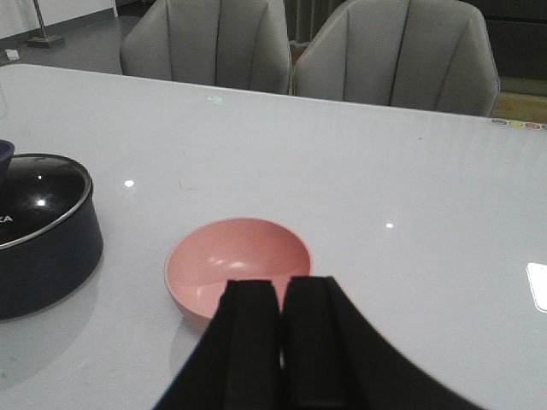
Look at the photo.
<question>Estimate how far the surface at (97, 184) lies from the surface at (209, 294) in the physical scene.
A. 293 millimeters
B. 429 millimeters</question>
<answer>A. 293 millimeters</answer>
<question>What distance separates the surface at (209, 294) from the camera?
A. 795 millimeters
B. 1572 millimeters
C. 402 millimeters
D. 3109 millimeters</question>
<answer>C. 402 millimeters</answer>
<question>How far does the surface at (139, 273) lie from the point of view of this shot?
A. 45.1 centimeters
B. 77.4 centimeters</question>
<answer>A. 45.1 centimeters</answer>
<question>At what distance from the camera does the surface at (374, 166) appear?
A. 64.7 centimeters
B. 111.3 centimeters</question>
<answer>A. 64.7 centimeters</answer>
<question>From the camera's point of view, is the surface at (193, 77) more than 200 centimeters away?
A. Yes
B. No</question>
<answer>B. No</answer>
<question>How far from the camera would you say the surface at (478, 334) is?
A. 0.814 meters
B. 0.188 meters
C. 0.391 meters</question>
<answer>C. 0.391 meters</answer>
